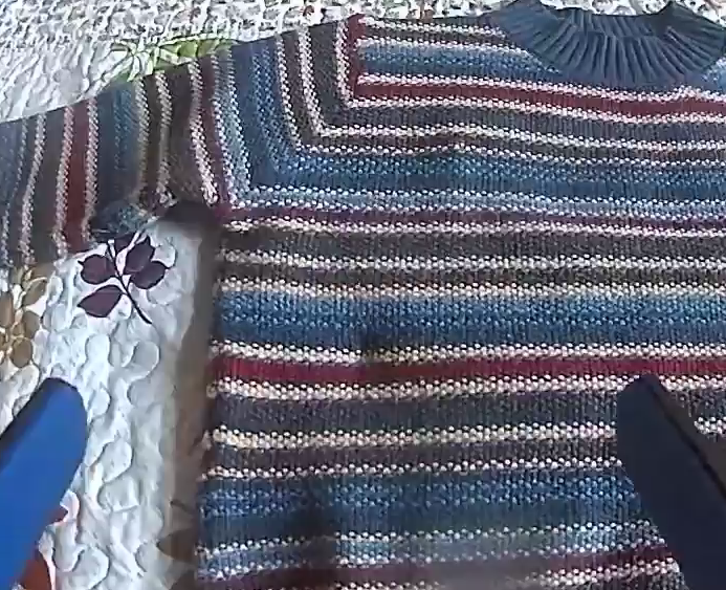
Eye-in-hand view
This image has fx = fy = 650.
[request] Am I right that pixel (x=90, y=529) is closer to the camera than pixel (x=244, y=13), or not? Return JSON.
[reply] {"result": true}
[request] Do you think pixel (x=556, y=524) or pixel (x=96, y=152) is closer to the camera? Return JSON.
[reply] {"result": "pixel (x=556, y=524)"}
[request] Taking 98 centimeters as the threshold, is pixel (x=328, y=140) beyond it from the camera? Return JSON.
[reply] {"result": false}
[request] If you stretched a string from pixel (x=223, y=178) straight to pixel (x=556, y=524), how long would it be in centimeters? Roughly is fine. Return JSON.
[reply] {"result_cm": 27}
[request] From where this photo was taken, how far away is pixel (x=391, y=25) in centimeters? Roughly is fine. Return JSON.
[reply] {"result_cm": 46}
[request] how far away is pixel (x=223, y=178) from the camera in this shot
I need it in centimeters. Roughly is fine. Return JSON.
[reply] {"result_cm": 38}
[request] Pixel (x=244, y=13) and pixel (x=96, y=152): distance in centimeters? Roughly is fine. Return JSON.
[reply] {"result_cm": 18}
